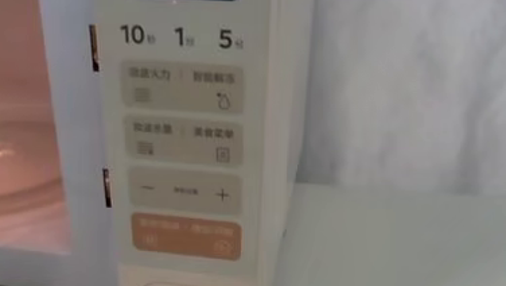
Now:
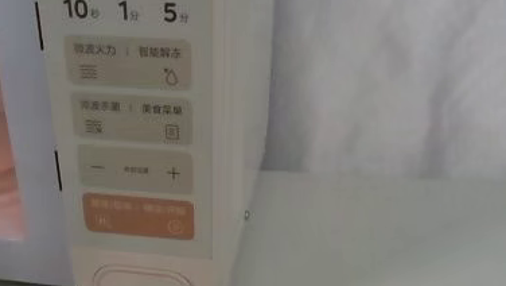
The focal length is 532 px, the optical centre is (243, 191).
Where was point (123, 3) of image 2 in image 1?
[179, 29]
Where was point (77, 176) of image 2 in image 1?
[127, 196]
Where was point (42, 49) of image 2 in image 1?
[96, 70]
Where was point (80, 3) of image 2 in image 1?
[136, 29]
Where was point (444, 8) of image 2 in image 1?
[482, 23]
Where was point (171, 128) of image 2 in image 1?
[222, 151]
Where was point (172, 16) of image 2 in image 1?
[228, 43]
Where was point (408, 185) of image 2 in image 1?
[443, 201]
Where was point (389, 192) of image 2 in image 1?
[424, 208]
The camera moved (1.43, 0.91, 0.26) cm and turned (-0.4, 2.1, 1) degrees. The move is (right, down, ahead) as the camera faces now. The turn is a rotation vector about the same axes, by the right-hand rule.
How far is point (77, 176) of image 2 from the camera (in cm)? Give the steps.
In image 1: (127, 196)
Lens distortion: small
Without the rotation = (127, 196) rotated by (0.4, -2.1, -1) degrees = (106, 195)
Parallax in x = 106 − 77 = 29 px
Pixels from centre = 106 − 243 = -137 px
Depth = (focal length × move right − pixels from centre × move ahead) / parallax = (532 × 1.43 − (-137) × 0.26) / 29 = (760.76 − (-35.62)) / 29 = 796.38 / 29 = 27.5 cm
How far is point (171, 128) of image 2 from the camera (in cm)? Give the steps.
In image 1: (222, 151)
Lens distortion: small
Without the rotation = (222, 151) rotated by (0.4, -2.1, -1) degrees = (202, 148)
Parallax in x = 202 − 171 = 31 px
Pixels from centre = 202 − 243 = -41 px
Depth = (focal length × move right − pixels from centre × move ahead) / parallax = (532 × 1.43 − (-41) × 0.26) / 31 = (760.76 − (-10.66)) / 31 = 771.42 / 31 = 24.9 cm
